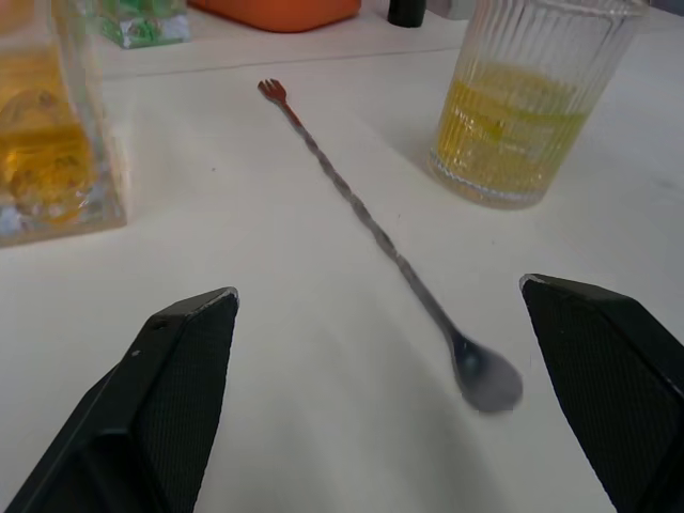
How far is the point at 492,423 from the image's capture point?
0.428ft

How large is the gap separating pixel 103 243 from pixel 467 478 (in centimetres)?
15.8

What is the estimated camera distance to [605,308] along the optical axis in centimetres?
7.4

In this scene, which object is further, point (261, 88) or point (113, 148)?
point (261, 88)

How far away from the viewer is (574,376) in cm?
8.2

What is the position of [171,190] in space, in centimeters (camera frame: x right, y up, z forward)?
(-8.2, 3.1, 20.1)

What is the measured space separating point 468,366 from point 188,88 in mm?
255

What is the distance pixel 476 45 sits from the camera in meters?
0.184

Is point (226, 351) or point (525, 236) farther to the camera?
point (525, 236)

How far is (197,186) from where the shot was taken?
205 mm

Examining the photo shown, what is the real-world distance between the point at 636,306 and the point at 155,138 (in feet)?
0.777

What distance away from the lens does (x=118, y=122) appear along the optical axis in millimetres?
243

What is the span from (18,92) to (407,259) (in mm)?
157

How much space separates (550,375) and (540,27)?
13.9 centimetres

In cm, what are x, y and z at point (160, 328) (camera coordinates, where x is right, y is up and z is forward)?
(-3.3, -1.3, 7.6)

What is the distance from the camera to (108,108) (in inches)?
9.97

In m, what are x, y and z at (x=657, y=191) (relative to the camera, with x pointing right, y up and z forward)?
(0.189, 0.038, 0.246)

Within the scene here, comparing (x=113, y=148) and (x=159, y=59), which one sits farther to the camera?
(x=159, y=59)

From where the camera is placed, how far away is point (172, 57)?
12.40 inches

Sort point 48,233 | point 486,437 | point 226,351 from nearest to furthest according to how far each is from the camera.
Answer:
point 226,351 < point 486,437 < point 48,233

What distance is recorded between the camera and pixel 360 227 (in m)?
0.195

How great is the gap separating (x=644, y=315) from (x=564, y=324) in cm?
1.6

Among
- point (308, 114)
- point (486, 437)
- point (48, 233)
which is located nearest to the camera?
point (486, 437)
